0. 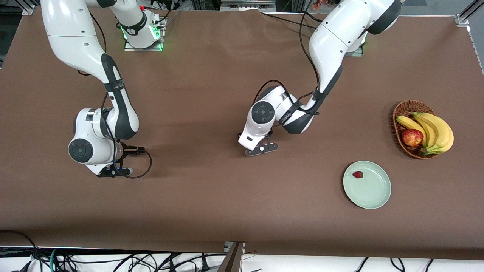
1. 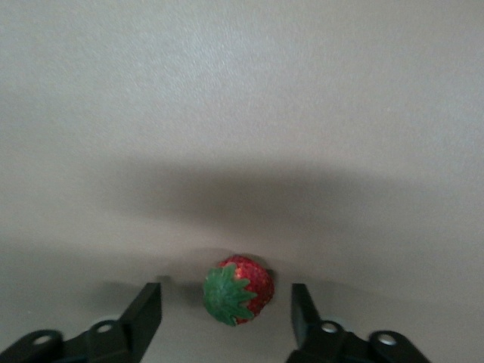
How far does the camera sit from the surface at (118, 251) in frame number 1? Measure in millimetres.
~156 mm.
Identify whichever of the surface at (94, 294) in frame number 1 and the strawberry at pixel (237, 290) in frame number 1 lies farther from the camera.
The surface at (94, 294) in frame number 1.
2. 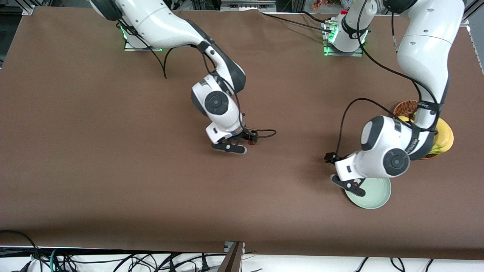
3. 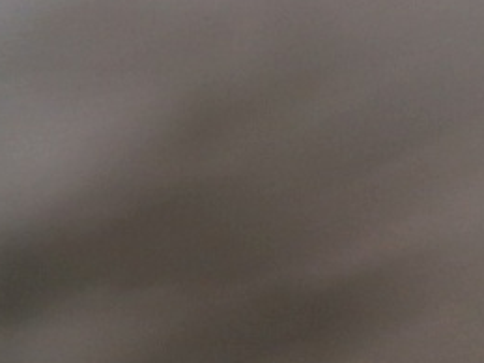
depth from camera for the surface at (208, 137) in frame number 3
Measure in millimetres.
~228 mm.
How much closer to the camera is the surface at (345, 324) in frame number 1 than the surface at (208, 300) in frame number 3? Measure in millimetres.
75 mm.
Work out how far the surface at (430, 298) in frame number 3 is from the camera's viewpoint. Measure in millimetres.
~255 mm.
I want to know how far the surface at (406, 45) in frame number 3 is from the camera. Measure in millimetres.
~230 mm.
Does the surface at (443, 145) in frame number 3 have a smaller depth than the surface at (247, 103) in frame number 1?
Nope.
